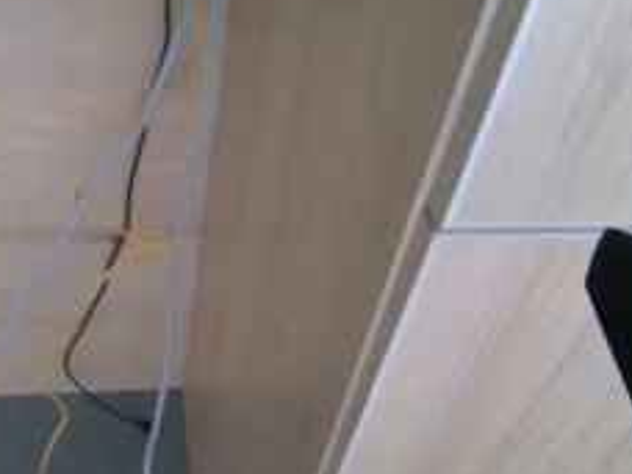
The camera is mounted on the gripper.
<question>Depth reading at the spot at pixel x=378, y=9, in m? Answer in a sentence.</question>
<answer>It's roughly 0.448 meters from the lens.</answer>
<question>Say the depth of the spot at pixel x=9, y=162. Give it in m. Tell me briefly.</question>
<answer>Close to 0.920 meters.</answer>
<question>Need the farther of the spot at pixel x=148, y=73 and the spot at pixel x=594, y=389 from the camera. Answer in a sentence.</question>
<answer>That's the spot at pixel x=148, y=73.</answer>
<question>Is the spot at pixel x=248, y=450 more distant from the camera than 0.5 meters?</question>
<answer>yes</answer>
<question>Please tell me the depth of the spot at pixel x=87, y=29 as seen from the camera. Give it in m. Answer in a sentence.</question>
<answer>I'd estimate 0.831 meters.</answer>
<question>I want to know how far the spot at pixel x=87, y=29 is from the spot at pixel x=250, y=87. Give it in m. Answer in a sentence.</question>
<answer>The distance is about 0.201 meters.</answer>
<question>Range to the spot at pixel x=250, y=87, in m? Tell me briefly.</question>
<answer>Roughly 0.727 meters.</answer>
